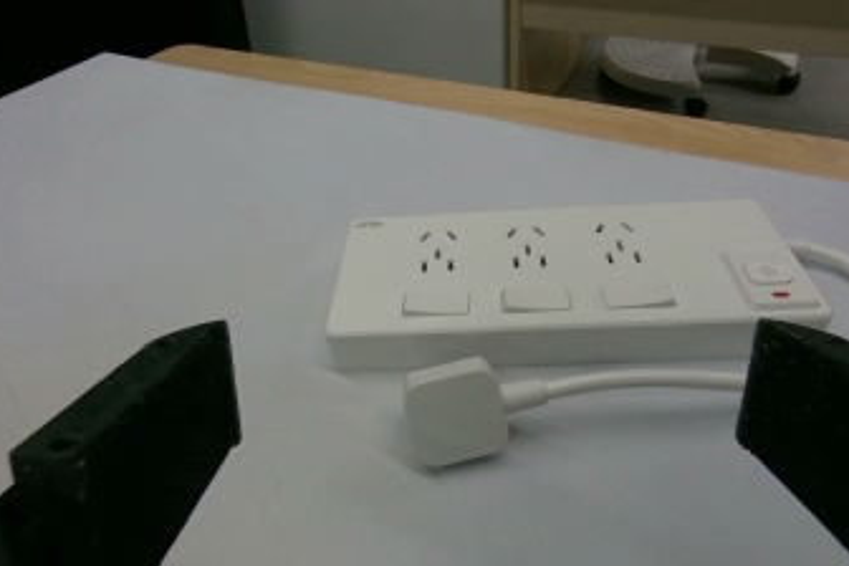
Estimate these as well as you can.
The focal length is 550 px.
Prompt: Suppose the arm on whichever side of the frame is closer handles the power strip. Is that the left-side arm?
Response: no

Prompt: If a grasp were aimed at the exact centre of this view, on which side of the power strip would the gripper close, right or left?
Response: left

